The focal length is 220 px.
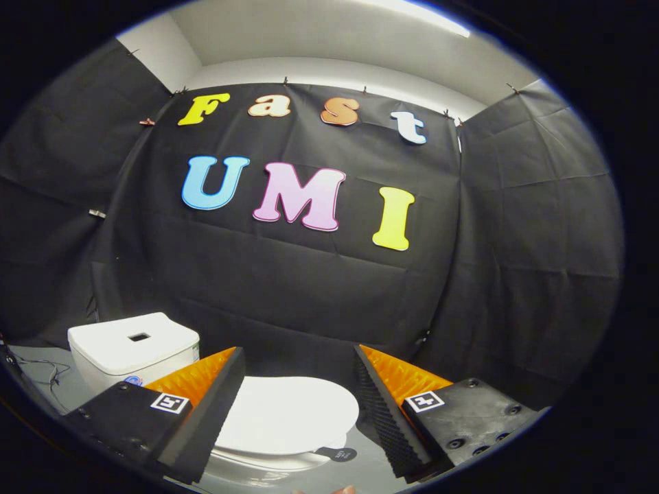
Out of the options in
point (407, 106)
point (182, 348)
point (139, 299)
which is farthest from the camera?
point (407, 106)

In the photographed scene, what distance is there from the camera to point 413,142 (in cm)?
100.2

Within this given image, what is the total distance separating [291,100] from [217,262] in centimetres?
108.5

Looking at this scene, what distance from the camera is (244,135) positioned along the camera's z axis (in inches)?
36.49

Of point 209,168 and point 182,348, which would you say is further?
point 209,168

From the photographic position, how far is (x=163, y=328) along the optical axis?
505mm

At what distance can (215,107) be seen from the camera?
0.926 metres

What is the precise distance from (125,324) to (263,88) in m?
1.553

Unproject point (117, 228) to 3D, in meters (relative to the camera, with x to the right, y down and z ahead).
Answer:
(-1.151, -0.130, 0.782)

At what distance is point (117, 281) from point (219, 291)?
0.718 meters

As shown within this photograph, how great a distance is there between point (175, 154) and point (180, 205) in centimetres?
37.8

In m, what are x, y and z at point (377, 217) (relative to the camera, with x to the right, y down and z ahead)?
(0.213, -0.145, 0.942)

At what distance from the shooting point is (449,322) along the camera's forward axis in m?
0.870

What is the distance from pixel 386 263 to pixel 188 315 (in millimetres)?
964

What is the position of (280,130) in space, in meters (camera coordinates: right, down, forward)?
(-0.227, -0.680, 0.946)

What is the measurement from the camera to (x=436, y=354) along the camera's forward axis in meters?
0.849

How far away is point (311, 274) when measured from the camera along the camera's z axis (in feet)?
2.961

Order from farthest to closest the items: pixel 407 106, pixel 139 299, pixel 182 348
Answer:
pixel 407 106, pixel 139 299, pixel 182 348

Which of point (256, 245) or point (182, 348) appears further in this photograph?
point (256, 245)

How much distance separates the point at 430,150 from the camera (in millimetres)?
1007

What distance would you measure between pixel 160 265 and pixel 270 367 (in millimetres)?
791

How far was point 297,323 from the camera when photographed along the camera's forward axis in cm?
88.9

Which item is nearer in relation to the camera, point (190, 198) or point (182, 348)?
point (182, 348)
